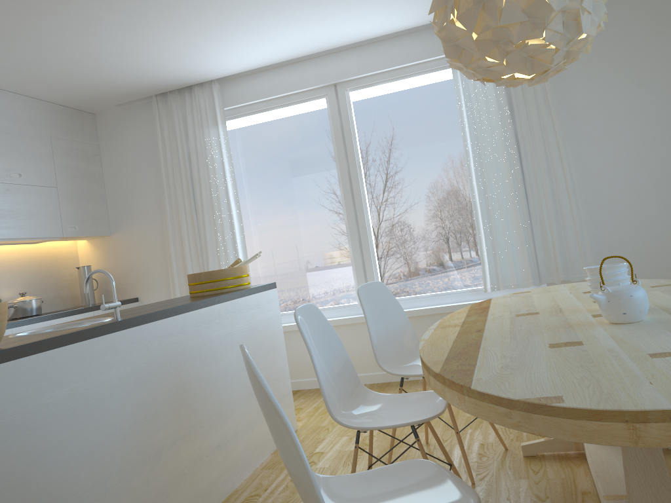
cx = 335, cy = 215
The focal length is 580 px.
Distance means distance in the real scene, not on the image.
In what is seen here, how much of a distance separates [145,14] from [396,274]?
8.64 ft

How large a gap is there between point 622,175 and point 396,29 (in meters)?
1.98

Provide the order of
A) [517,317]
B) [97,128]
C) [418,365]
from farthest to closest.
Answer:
1. [97,128]
2. [418,365]
3. [517,317]

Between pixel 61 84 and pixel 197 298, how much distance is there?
98.2 inches

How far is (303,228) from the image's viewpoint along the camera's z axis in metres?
4.92

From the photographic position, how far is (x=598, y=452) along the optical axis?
2.41 meters

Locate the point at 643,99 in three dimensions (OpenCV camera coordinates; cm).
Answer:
(218, -82, 411)

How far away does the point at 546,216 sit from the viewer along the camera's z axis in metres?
4.20

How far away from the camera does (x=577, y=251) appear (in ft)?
13.6

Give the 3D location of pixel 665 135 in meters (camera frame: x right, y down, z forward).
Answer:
(2.31, -0.56, 4.06)

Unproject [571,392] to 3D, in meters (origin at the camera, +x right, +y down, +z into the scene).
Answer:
(0.49, 0.37, 1.19)

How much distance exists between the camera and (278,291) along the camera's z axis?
498 cm

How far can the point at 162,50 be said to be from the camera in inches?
164

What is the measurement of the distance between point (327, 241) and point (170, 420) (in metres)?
2.56

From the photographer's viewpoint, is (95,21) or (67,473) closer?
(67,473)

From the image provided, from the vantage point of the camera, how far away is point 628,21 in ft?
13.6

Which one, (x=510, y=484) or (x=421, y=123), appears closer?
(x=510, y=484)

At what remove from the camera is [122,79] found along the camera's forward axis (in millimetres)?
4631

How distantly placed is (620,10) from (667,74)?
57cm

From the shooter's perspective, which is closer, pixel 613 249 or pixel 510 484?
pixel 510 484

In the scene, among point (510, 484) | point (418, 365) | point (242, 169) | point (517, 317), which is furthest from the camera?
point (242, 169)

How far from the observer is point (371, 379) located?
15.2 ft

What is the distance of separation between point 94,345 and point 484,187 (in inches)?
122
